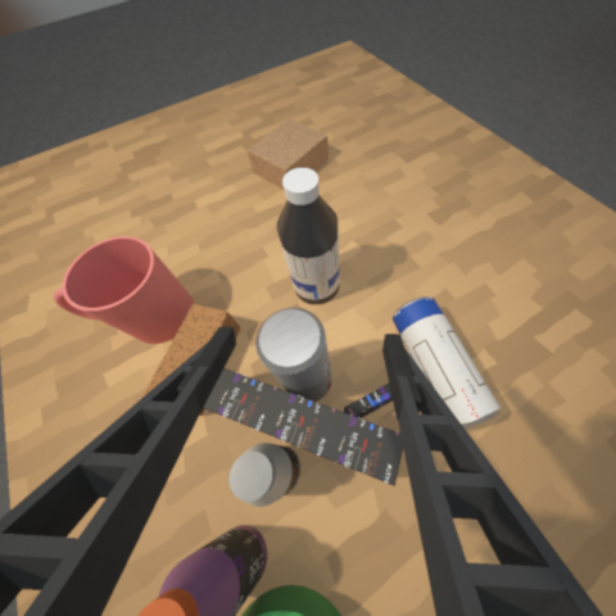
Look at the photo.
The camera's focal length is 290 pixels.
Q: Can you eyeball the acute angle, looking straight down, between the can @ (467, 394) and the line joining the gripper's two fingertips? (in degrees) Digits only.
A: 68
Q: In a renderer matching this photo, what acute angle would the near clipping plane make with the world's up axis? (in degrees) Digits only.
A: 62
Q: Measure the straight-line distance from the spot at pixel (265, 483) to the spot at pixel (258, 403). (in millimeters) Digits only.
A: 56
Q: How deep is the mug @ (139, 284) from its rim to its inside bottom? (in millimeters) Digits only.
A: 95
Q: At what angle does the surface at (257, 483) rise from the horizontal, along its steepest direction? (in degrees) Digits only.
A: 0
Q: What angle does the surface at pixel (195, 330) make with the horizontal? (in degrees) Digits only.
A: 0
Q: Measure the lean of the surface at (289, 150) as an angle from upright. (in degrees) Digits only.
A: 90
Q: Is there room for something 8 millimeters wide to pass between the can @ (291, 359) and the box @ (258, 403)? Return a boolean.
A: False
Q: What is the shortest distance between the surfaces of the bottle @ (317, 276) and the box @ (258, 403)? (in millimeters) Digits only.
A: 123
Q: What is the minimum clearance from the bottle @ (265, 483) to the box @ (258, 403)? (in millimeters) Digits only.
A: 5
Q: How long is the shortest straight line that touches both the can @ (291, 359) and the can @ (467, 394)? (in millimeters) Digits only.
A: 86
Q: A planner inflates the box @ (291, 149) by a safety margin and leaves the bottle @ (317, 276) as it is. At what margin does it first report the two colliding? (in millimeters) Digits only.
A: 152
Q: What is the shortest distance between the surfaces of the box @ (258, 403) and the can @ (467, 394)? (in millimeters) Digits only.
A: 54
